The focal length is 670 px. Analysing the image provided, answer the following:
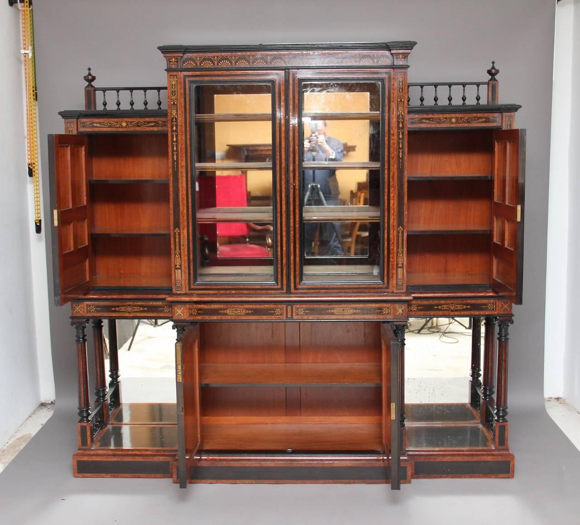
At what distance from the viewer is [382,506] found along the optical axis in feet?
11.1

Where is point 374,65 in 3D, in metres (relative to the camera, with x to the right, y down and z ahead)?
(0.43, -1.00, 3.41)

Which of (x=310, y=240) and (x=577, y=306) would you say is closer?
(x=310, y=240)

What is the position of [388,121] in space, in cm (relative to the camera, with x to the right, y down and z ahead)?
(50, -72, 344)

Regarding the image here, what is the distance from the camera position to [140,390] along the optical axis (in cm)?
425

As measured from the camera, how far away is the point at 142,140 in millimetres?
4066

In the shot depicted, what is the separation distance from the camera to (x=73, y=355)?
4.57 metres

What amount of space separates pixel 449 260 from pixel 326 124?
3.87 feet

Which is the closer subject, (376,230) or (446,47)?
(376,230)

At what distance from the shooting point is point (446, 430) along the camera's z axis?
3943 mm

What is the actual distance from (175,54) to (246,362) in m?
1.79

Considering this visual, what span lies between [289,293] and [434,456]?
1196mm

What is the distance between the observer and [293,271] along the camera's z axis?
140 inches

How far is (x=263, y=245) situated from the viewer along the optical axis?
3625mm

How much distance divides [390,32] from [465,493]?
8.93ft

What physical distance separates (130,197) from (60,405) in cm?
156

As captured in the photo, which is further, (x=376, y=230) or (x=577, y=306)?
(x=577, y=306)

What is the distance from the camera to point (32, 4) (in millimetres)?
4219

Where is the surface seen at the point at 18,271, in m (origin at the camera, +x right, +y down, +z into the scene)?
(-1.76, 0.06, 4.36)

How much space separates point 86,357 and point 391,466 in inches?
70.9

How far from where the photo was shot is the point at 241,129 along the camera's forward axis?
3568 mm
